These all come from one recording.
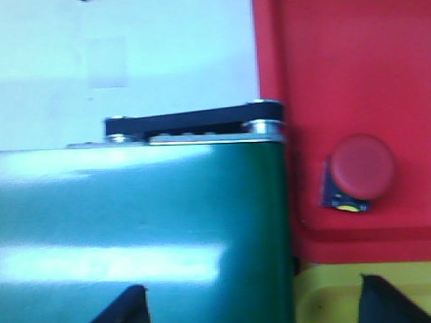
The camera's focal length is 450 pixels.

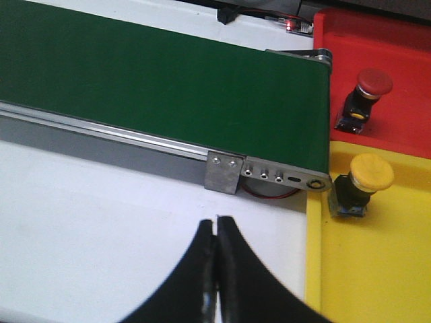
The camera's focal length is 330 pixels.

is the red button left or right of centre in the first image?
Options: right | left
right
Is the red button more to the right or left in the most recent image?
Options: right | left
right
